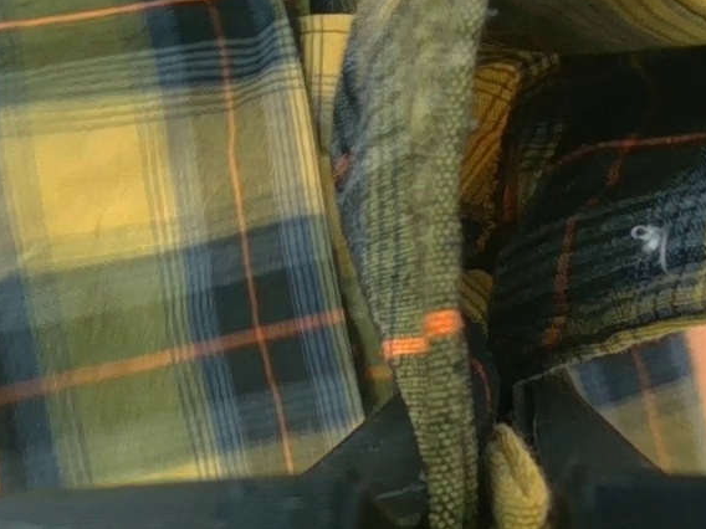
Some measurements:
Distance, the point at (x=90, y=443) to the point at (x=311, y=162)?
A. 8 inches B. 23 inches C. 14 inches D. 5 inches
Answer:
D
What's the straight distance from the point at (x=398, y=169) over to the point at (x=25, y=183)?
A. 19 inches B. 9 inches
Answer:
B
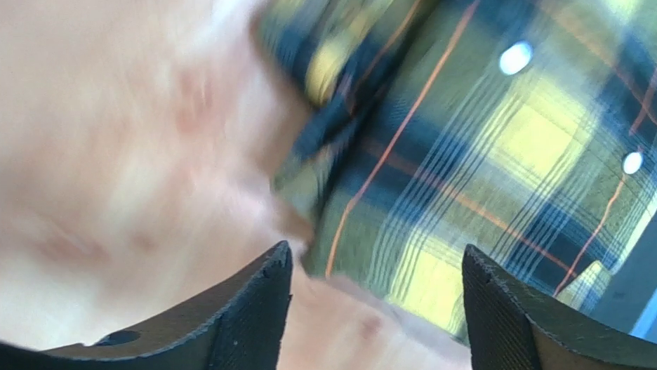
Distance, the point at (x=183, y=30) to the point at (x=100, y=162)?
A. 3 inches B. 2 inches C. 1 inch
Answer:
A
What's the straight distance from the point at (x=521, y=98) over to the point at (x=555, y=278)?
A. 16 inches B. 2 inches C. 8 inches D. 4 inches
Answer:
D
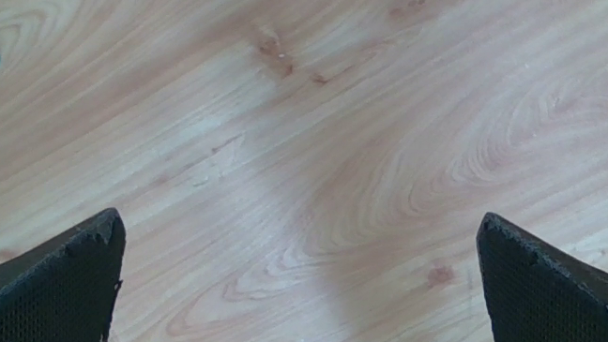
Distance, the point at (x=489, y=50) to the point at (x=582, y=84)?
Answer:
2 inches
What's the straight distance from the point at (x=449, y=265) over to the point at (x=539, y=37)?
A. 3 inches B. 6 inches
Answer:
B
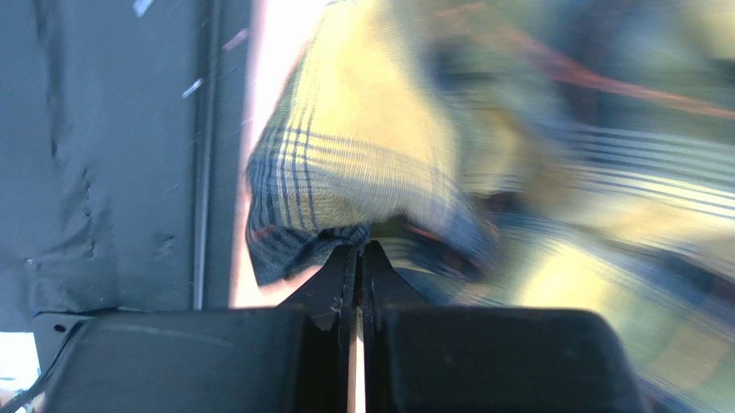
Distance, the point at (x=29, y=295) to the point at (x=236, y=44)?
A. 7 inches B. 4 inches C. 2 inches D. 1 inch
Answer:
A
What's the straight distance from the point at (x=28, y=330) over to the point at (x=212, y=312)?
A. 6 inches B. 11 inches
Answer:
B
